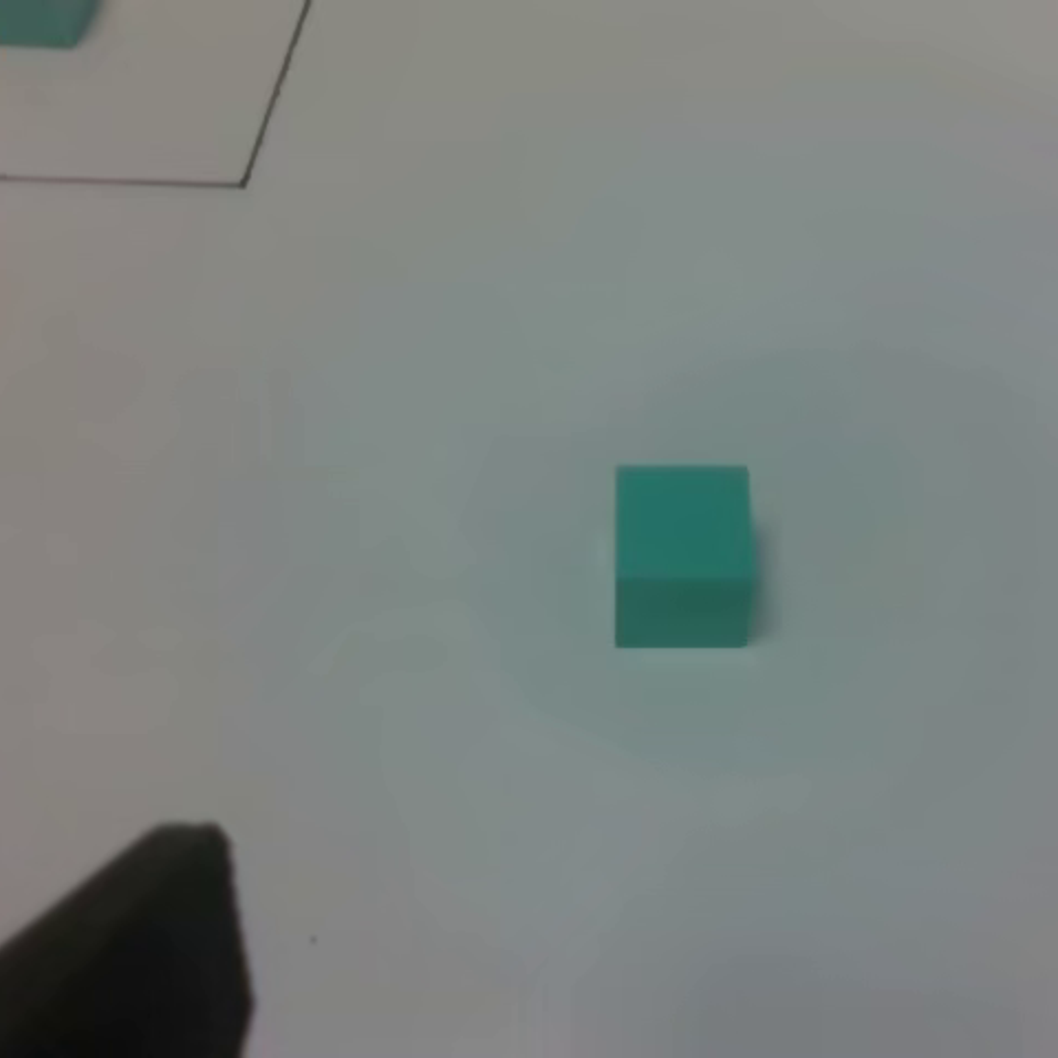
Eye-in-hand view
Can you tell how far the teal cube located at <688, 552> is from the camera?
Answer: Approximately 38.6 centimetres
The teal cube located at <688, 552> width?
Answer: Approximately 4.1 centimetres
